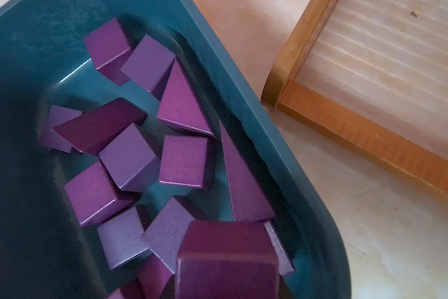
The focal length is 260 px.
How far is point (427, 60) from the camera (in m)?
0.181
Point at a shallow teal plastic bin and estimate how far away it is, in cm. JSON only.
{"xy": [21, 66], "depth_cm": 19.0}
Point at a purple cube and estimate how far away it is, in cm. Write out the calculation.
Location: (226, 276)
Edges: (175, 290), (277, 294)
Span in the image = sqrt((277 - 175)^2 + (294 - 290)^2) = 102 px
Physical span: about 2.9 cm
Depth = focal length * physical span / span in the image = 260 * 2.9 / 102 = 7.4 cm
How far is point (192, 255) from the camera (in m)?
0.076
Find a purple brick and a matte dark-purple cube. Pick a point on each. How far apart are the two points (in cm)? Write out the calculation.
Purple brick: pixel (88, 131), depth: about 17.5 cm
Matte dark-purple cube: pixel (122, 230), depth: about 16.9 cm
Gap in the image plane: about 6.5 cm
Depth gap = 17.5 - 16.9 = 0.6 cm
Straight-line distance = sqrt(gap in the image plane^2 + depth gap^2) = sqrt(6.5^2 + 0.6^2) = 6.5 cm
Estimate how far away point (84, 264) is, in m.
0.181
